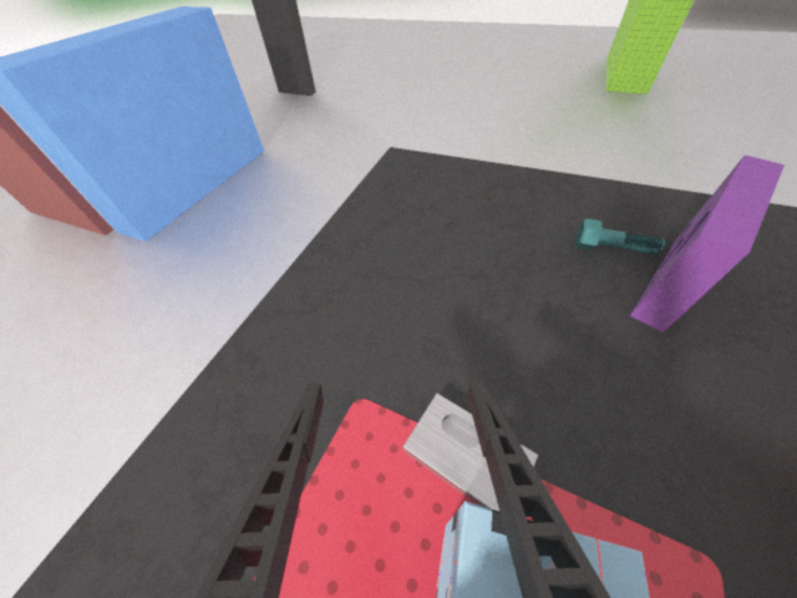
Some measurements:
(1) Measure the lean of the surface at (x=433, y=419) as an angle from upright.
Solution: 90 deg.
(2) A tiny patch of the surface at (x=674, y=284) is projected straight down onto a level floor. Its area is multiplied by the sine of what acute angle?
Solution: 0 deg.
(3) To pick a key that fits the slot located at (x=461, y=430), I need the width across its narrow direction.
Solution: 1.4 centimeters.
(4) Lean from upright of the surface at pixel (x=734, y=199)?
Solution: 90 deg.
